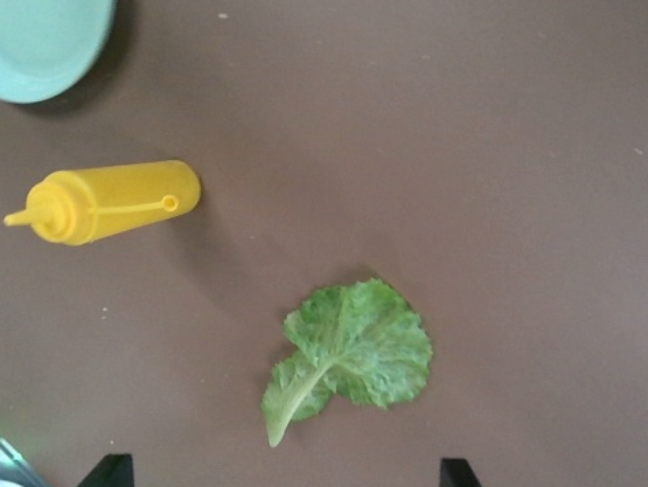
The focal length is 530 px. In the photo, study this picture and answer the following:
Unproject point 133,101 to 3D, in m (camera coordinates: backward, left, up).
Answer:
(-0.464, 0.164, 0.121)

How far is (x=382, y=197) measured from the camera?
417 mm

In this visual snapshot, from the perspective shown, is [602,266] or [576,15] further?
[602,266]

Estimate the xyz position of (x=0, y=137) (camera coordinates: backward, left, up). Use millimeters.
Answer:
(-514, 311, 102)

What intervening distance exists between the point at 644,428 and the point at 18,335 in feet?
1.96

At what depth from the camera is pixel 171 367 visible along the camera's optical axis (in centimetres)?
50.8

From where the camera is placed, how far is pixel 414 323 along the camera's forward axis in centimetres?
41.7

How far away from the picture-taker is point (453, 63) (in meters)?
0.38

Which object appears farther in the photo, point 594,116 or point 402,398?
point 402,398

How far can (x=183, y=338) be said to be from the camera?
49.7 cm

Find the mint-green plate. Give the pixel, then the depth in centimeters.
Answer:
(15, 15), 47.6 centimeters

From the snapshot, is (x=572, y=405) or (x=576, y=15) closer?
(x=576, y=15)

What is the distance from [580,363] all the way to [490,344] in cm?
6.8

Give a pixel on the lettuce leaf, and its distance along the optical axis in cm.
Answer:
(350, 356), 43.2 cm

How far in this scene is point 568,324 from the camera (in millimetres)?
394

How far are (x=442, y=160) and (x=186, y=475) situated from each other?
400mm

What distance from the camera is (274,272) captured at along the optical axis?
45.6 cm

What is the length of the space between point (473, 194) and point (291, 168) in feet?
0.47

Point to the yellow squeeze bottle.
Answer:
(111, 204)

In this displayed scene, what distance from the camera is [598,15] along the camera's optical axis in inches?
13.90
